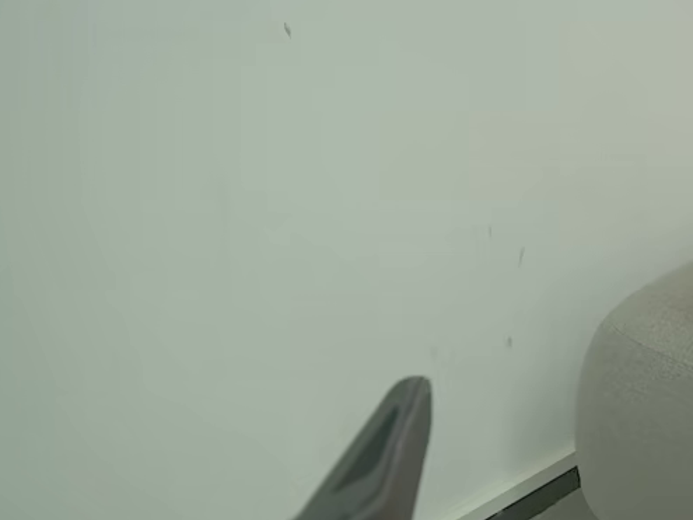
<question>In this picture, how far from the camera is the spot at pixel <256, 140>?
(a) 59.5cm (b) 35.9cm</question>
<answer>a</answer>
<question>In this picture, how far from the camera is the spot at pixel <497, 178>?
(a) 36.9cm (b) 19.9cm (c) 10.7cm (d) 68.7cm</question>
<answer>d</answer>
<question>In this picture, how far from the camera is the spot at pixel <142, 6>?
(a) 89.5cm (b) 55.1cm</question>
<answer>b</answer>
<question>In this picture, how far from the camera is the spot at pixel <640, 202>?
(a) 312.6cm (b) 154.7cm (c) 37.9cm (d) 76.5cm</question>
<answer>d</answer>
<question>In this picture, how far from the camera is the spot at pixel <457, 192>?
(a) 187.0cm (b) 112.0cm (c) 67.1cm</question>
<answer>c</answer>
<question>In this picture, how far from the camera is the spot at pixel <325, 233>?
(a) 63.0cm (b) 99.3cm</question>
<answer>a</answer>
